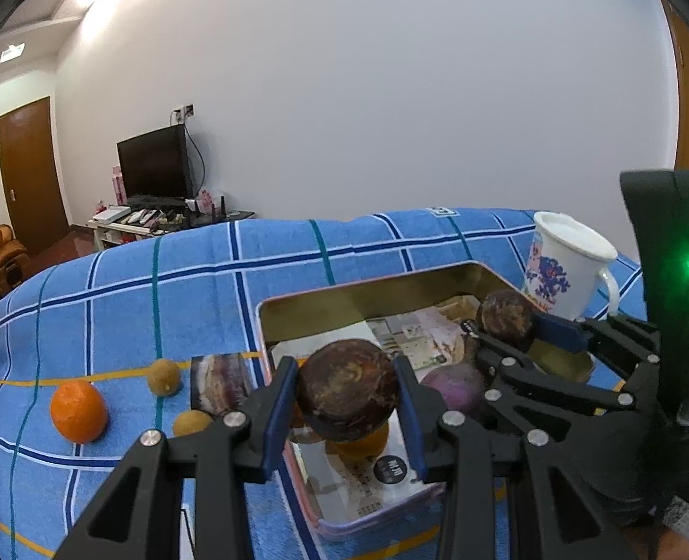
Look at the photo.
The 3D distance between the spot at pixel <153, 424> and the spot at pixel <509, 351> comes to 0.222 metres.
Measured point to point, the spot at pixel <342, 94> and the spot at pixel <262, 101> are 0.408 metres apart.
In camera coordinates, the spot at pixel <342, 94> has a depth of 1.048 metres.
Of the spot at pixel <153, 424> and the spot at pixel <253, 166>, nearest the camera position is the spot at pixel <153, 424>.
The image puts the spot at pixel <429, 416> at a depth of 0.077 metres.
